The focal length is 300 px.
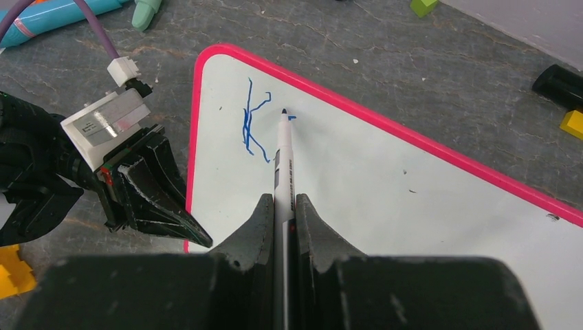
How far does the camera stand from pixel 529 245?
0.172 meters

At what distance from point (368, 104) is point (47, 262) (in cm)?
47.8

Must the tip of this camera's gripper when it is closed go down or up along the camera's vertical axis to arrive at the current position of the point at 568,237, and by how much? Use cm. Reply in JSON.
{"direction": "down", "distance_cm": 2.2}

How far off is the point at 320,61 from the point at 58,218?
37.4 cm

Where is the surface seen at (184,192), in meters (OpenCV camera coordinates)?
(-0.108, 0.027, 0.304)

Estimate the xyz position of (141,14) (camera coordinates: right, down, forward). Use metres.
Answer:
(-0.214, -0.219, 0.423)

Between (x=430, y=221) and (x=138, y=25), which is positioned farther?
(x=138, y=25)

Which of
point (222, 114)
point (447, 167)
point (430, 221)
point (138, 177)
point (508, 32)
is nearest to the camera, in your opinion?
point (447, 167)

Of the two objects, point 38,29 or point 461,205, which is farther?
point 38,29

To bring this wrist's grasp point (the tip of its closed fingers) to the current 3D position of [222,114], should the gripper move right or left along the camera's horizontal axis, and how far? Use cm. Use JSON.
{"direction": "left", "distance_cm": 4.7}

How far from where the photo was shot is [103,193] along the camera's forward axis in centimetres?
26.5

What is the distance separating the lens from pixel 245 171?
0.776ft

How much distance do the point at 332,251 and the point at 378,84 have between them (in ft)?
1.264

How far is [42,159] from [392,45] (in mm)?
438

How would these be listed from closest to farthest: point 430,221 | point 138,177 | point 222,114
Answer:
point 430,221
point 222,114
point 138,177

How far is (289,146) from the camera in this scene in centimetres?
16.1

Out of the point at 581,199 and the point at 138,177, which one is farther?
the point at 581,199

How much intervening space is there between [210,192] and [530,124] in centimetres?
42.5

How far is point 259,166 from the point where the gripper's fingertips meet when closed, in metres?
0.082

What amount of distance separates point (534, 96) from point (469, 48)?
10.9 cm

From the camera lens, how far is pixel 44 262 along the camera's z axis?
1.272ft

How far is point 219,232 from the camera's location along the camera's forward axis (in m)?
0.303

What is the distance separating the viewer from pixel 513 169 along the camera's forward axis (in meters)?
0.389

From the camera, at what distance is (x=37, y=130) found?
9.92 inches

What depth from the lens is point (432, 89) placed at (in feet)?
1.353

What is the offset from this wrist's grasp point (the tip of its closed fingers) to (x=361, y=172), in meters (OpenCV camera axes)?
(0.047, -0.013, 0.042)

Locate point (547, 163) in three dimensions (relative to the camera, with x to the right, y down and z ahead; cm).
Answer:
(34.0, -0.3, 38.8)
